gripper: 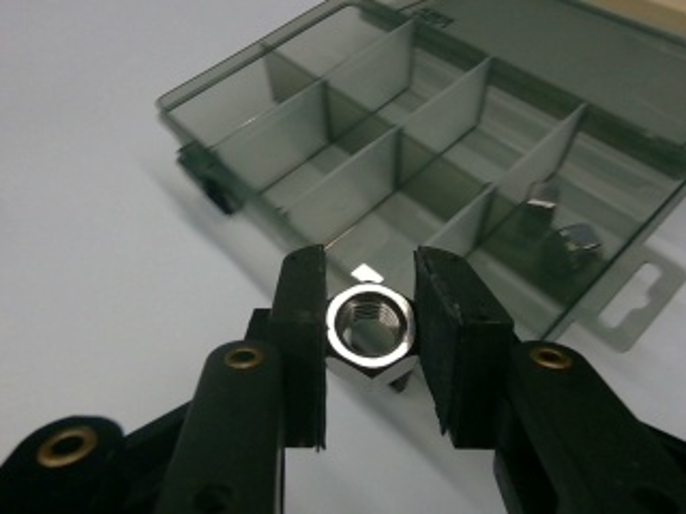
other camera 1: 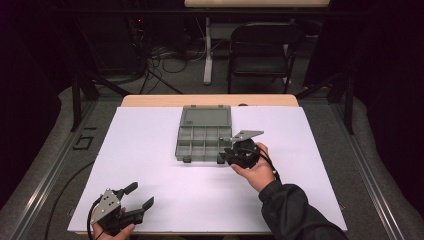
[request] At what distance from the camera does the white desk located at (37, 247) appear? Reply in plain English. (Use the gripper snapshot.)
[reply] Measured from the camera, the white desk located at (37, 247) is 229 mm away.
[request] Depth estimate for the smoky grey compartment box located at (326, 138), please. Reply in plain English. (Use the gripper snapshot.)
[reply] Looking through the camera, the smoky grey compartment box located at (326, 138) is about 245 mm away.
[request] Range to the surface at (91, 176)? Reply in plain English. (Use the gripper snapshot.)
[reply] The depth of the surface at (91, 176) is 253 mm.
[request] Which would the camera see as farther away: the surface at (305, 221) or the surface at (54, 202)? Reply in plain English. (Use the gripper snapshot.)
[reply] For the surface at (305, 221) versus the surface at (54, 202), the deeper object is the surface at (54, 202).
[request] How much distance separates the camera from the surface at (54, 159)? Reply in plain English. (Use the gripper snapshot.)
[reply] The estimated depth of the surface at (54, 159) from the camera is 263 mm.
